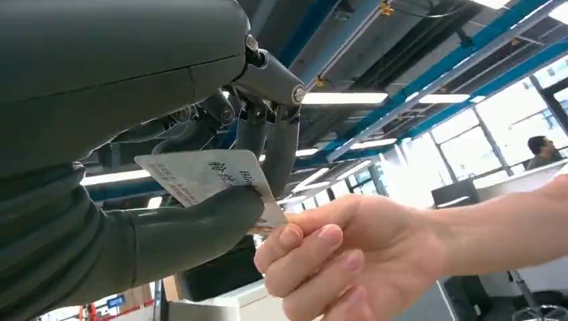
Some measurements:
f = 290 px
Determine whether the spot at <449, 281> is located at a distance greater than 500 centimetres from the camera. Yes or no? no
